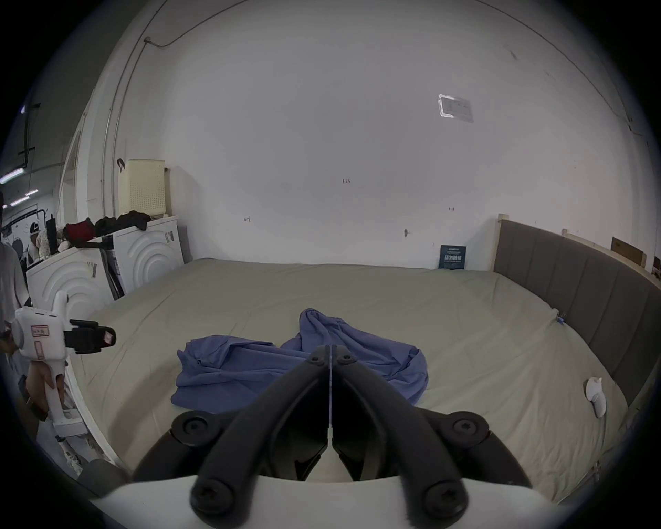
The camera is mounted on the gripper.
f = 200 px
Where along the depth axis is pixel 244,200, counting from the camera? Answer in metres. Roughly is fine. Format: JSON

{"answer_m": 1.13}

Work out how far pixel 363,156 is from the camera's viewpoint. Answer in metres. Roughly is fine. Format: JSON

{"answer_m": 0.95}

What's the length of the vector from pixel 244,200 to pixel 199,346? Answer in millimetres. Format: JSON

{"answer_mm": 981}

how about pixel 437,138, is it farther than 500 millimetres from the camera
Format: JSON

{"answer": true}

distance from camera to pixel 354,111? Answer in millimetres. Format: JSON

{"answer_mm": 867}

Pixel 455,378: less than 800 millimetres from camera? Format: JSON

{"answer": true}

